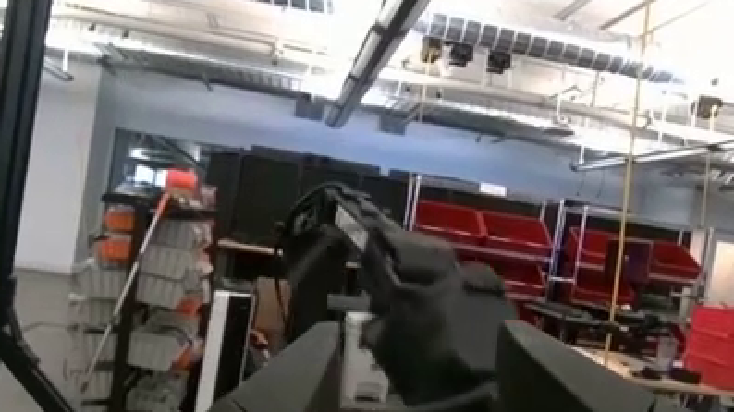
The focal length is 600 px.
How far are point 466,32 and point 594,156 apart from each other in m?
1.80

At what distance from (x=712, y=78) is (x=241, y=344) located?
3720mm

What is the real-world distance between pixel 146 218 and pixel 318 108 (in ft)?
9.12

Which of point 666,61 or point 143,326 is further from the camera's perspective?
point 666,61

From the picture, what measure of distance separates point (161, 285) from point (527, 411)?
2601 millimetres

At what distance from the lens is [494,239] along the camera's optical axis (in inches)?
167.44

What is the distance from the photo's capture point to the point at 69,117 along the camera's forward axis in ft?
16.02

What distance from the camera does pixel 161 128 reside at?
4.97 metres

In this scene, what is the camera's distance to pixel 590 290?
4.39 meters

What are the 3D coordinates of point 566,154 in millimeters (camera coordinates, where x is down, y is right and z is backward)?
(-428, 1677, -5085)

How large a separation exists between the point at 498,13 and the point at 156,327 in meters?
2.86

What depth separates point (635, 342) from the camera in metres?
3.01

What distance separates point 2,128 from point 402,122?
4.55 meters

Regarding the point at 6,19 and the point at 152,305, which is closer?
the point at 6,19

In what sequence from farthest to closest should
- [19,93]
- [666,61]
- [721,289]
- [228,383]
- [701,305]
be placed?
[721,289], [666,61], [701,305], [228,383], [19,93]

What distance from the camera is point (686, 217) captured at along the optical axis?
15.953ft

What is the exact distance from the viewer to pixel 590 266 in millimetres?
4446

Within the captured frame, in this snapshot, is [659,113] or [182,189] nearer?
[182,189]

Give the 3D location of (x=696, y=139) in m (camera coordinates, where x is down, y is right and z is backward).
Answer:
(-0.529, 2.644, -4.858)

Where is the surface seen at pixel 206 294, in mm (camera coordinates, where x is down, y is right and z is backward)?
(406, -733, -2696)

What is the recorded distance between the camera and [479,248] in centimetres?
424.1

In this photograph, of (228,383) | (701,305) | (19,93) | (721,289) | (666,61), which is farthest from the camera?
(721,289)

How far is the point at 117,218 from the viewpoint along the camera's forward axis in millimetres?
2483
